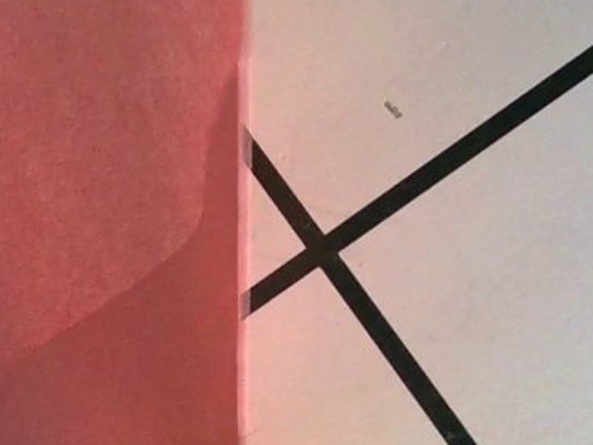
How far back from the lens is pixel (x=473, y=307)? ~0.112 m
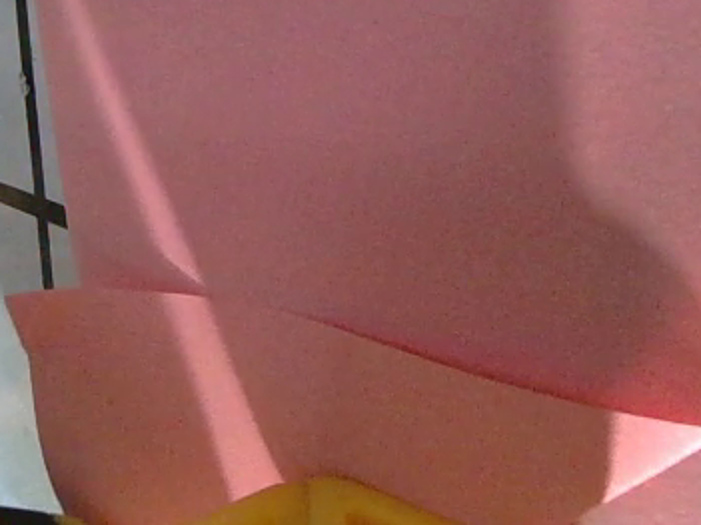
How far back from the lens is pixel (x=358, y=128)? ~0.079 m
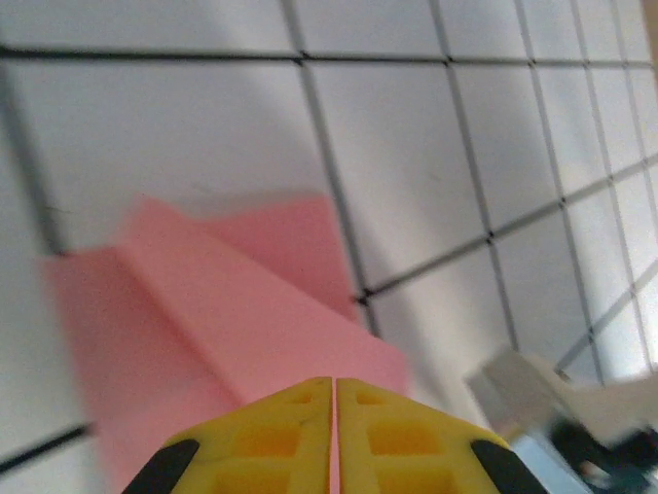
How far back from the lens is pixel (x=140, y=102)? ~0.124 m
